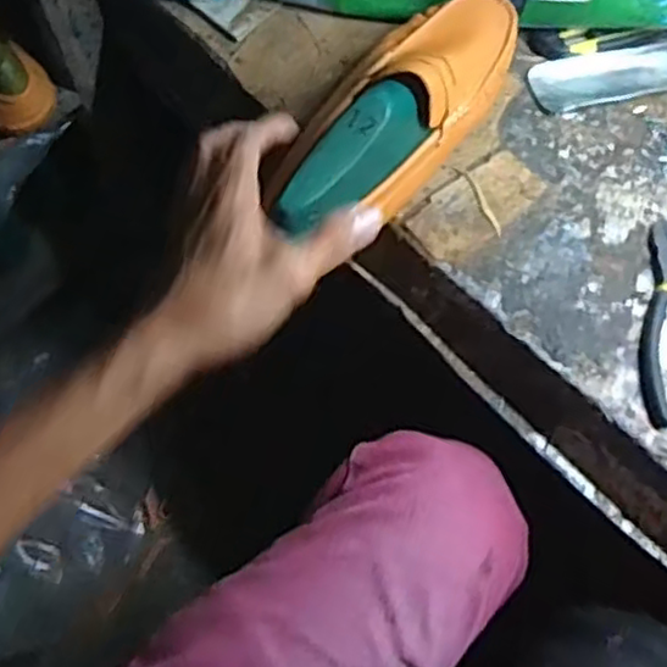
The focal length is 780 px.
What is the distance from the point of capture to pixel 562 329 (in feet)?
1.902

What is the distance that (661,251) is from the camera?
1.931 ft

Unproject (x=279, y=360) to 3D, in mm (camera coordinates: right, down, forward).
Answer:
(-76, 24, 1100)

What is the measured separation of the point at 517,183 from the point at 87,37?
0.446 m

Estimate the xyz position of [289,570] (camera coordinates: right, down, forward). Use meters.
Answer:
(-0.031, 0.147, 0.561)

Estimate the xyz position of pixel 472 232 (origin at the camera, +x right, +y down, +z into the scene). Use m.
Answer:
(0.107, -0.084, 0.602)

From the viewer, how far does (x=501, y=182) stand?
61.7cm

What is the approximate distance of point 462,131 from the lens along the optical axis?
1.929 ft

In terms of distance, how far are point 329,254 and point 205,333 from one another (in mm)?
83

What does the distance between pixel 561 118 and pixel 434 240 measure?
0.162 metres

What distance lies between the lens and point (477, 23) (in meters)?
0.592

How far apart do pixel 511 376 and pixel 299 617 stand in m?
0.226

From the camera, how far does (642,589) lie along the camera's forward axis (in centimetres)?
102.5

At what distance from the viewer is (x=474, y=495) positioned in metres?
0.585

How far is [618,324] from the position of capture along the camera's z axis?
0.581 meters

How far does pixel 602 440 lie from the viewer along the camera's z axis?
59.4 centimetres
